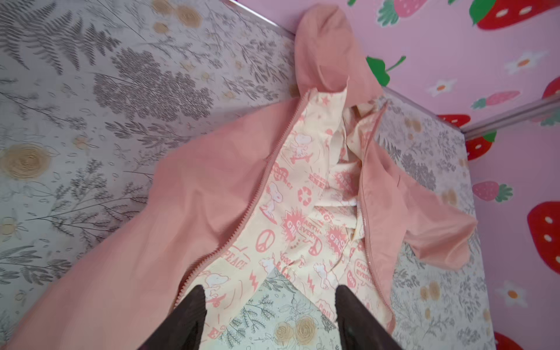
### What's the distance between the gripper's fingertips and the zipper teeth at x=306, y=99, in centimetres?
around 28.2 centimetres

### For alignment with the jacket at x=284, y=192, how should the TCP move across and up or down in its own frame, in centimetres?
right by 2.3 centimetres, then down by 5.7 centimetres

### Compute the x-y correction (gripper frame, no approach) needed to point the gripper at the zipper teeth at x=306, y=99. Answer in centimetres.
right by 5.8 centimetres, then up by 6.1 centimetres

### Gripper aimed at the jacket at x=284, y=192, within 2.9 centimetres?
no

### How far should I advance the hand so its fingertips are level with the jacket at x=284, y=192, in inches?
around 7.8 inches

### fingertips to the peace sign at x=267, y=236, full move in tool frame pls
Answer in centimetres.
left by 0.4 centimetres, then down by 8.7 centimetres, then forward by 14.2 centimetres

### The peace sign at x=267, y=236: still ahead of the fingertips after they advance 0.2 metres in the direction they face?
no

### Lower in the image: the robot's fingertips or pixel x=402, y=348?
pixel x=402, y=348

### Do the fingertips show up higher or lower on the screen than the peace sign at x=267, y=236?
lower

